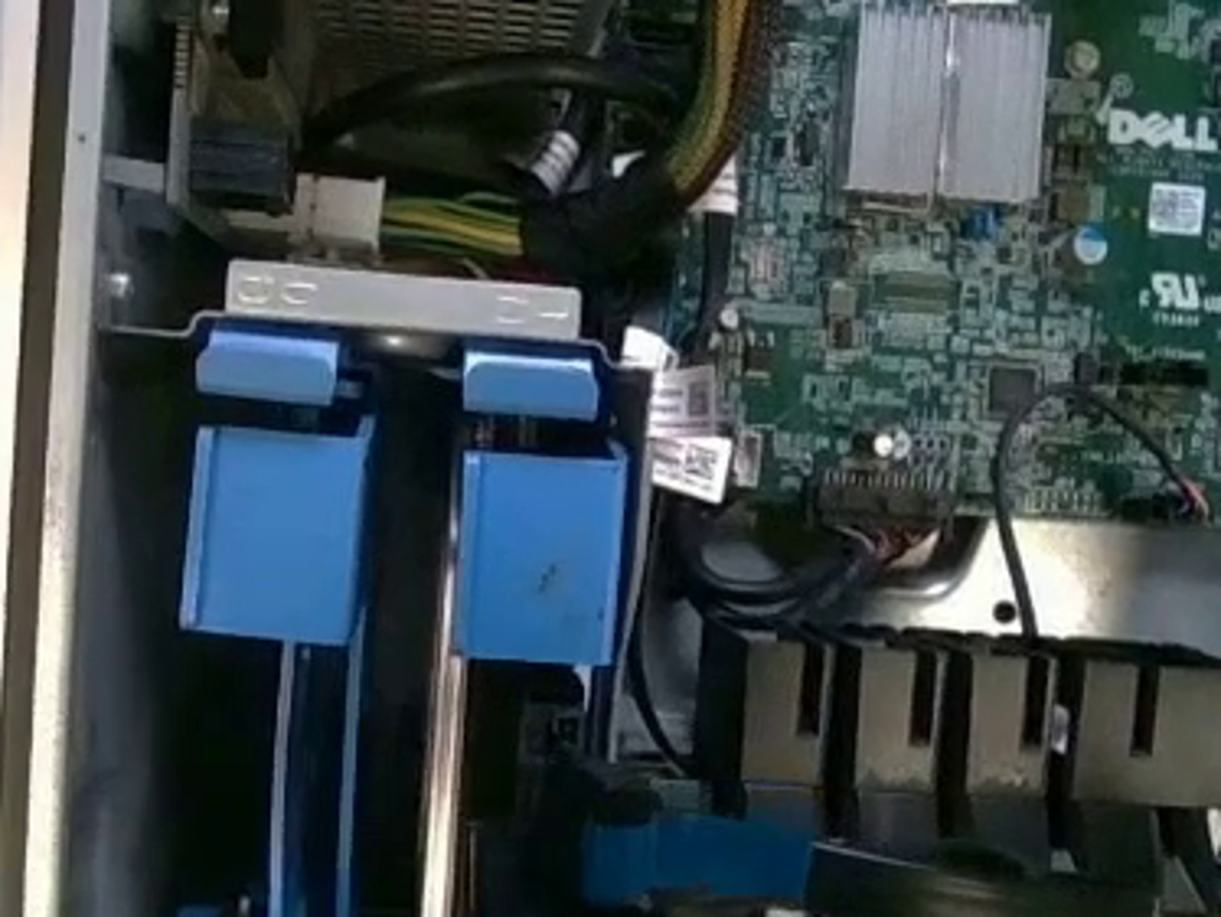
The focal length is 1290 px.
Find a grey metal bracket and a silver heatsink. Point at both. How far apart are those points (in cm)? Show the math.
Grey metal bracket: at (399, 292), depth ≈ 16.1 cm
Silver heatsink: at (945, 99), depth ≈ 29.0 cm
Difference across the image ≈ 13.2 cm
Depth difference = 29.0 - 16.1 = 12.9 cm
Distance = √(difference across the image² + depth difference²) = √(13.2² + 12.9²) = 18.5 cm
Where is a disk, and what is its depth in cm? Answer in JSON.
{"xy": [435, 775], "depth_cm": 17.2}
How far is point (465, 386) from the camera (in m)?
0.161
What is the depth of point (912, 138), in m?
0.290
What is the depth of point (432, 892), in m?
0.173
